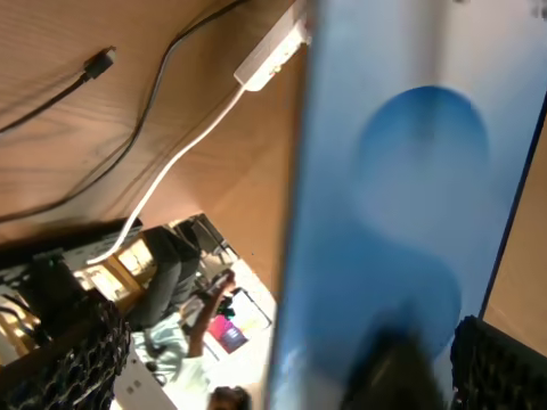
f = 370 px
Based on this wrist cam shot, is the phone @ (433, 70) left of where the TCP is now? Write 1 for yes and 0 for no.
0
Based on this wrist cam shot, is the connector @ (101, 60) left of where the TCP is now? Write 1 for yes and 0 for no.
1
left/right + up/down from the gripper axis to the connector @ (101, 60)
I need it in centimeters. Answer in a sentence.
It's 16.2 centimeters left and 4.5 centimeters up in the gripper's frame.
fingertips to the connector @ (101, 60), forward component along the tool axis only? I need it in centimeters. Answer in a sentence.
The remaining forward travel before the fingers are even with the connector @ (101, 60) is 26.6 centimeters.
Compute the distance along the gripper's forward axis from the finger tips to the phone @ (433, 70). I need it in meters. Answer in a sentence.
In the gripper's forward direction, the gap from the tips to the phone @ (433, 70) measures 0.029 meters.
